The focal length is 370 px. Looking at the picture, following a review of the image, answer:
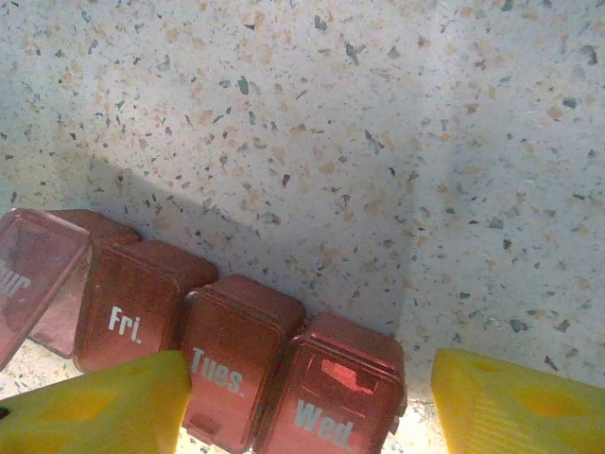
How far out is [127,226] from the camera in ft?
0.381

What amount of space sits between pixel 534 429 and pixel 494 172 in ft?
0.189

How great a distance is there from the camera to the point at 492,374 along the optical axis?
0.075m

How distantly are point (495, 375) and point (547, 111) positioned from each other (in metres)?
0.061

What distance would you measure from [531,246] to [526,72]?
4.1cm

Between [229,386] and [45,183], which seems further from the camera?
[45,183]

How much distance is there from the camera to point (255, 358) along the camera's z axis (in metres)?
0.089

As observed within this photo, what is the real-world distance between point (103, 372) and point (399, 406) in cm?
6.5

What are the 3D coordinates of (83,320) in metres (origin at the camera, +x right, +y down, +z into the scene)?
(-0.061, 0.025, 0.101)

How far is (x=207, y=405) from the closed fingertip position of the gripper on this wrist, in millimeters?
28

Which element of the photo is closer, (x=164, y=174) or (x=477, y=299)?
(x=477, y=299)

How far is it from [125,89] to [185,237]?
0.166 ft

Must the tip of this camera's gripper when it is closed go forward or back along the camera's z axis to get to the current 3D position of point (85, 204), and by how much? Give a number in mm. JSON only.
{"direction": "forward", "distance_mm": 32}

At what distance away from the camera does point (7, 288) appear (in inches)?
3.76

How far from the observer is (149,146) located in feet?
0.379

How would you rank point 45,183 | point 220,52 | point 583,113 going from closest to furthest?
point 583,113, point 220,52, point 45,183

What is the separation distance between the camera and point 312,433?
0.288ft

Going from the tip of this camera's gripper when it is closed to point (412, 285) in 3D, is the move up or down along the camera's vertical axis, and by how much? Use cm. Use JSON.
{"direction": "up", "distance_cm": 2.0}

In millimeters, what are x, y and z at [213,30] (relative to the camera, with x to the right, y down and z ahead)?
(-26, -58, 106)

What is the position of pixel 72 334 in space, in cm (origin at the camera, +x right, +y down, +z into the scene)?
(-6.5, 2.9, 10.3)

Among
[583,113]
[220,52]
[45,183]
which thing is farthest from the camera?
[45,183]

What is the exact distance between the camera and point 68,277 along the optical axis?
0.321 ft

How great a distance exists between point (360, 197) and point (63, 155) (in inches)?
4.00

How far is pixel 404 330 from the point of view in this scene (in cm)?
10.1

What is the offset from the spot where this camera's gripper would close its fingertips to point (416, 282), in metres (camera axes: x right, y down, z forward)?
(0.029, -0.021, 0.005)

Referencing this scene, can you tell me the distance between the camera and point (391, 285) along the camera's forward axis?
100mm

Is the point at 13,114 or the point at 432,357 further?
the point at 13,114
